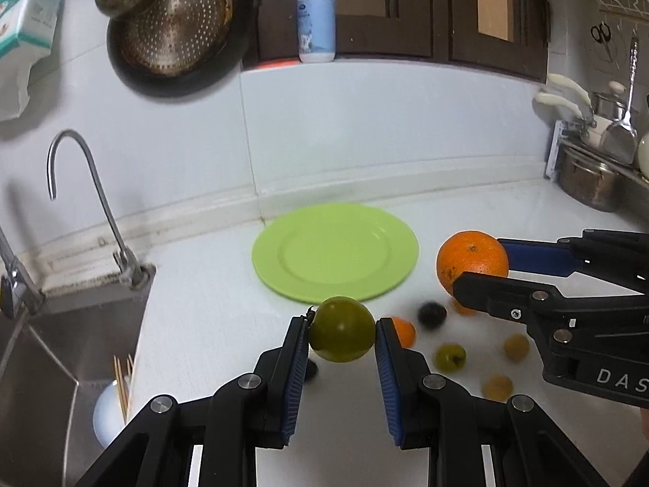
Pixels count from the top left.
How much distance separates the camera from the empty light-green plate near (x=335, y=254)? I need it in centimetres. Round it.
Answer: 39 centimetres
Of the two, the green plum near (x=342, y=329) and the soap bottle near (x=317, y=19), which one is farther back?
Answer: the soap bottle
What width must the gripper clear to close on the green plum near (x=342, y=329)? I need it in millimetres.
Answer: 25 millimetres
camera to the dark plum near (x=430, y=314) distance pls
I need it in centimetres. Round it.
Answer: 28 centimetres
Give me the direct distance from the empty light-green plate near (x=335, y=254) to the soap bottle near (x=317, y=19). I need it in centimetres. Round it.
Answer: 35 centimetres
